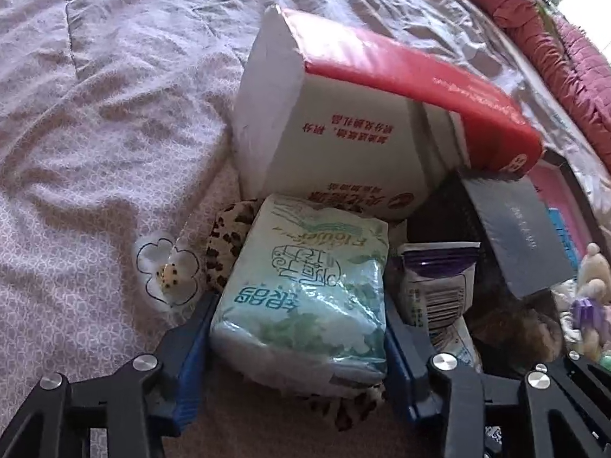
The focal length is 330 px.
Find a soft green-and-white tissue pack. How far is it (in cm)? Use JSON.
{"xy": [298, 321], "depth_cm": 9.1}
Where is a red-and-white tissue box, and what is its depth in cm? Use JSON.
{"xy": [343, 115], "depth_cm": 11.9}
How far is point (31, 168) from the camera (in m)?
0.121
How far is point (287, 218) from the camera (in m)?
0.130
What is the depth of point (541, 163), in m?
0.320
